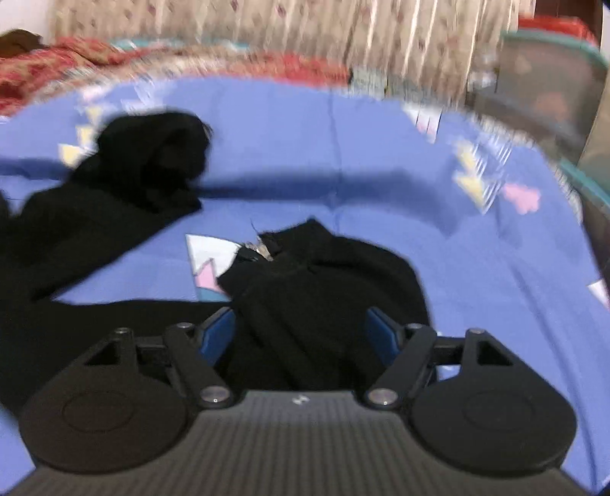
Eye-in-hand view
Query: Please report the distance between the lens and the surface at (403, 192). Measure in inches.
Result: 12.2 in
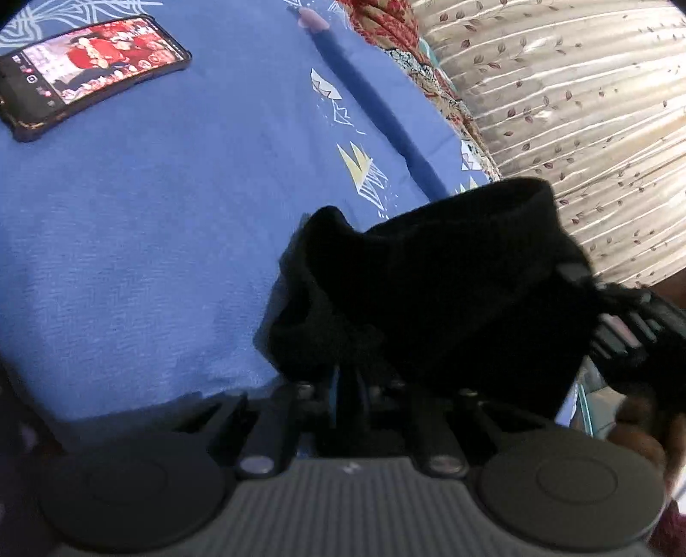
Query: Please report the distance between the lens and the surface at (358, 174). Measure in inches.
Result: 13.0 in
